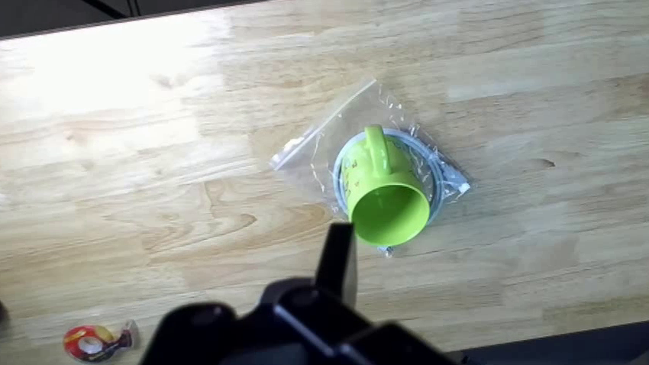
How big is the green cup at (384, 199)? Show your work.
True size ≈ 12.2 cm
Edge pixels: (358, 141), (403, 242)
Size in the image = √((403 - 358)² + (242 - 141)²) = 111 px
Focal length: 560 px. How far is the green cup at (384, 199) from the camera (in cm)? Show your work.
Depth = focal length · true size / size in the image = 560 · 12.2 / 111 = 61.5 cm
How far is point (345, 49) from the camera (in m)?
0.605
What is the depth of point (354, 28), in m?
0.596
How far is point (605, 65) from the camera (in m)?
0.635
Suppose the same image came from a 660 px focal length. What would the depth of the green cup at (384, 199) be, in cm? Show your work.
Depth = focal length · true size / size in the image = 660 · 12.2 / 111 = 72.5 cm
